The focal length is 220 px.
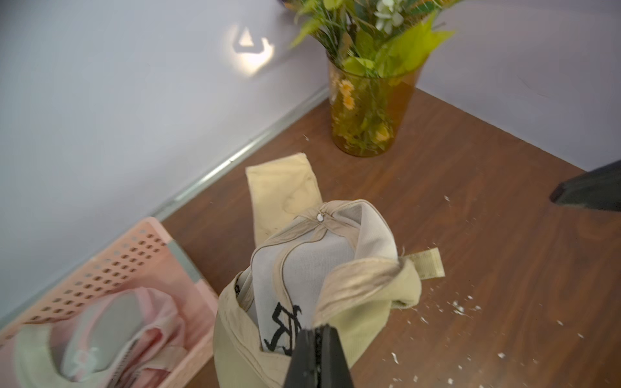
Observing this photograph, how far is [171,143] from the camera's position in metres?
0.392

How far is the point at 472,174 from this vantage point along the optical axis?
42.7cm

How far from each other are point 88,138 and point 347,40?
396 mm

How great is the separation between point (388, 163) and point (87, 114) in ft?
1.614

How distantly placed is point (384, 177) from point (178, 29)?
39.9 centimetres

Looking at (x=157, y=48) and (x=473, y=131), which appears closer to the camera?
(x=157, y=48)

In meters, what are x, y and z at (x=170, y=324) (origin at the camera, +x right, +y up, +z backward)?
(-0.193, -0.145, -0.299)

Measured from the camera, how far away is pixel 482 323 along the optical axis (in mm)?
313

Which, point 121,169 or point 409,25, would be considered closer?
point 409,25

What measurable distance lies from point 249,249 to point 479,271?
1.247 feet

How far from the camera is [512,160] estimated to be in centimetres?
43.6

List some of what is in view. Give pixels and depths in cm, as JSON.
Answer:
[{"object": "pink cap", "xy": [111, 328], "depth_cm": 29.0}, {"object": "pink basket", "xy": [111, 262], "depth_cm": 33.5}]

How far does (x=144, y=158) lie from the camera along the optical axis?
0.377m

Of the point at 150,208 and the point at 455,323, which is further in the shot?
the point at 150,208

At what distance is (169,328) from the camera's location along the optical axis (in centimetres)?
29.0

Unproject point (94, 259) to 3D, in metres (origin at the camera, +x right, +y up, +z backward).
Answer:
(-0.318, -0.066, -0.320)

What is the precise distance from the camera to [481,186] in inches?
16.32

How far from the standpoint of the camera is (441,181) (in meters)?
0.425
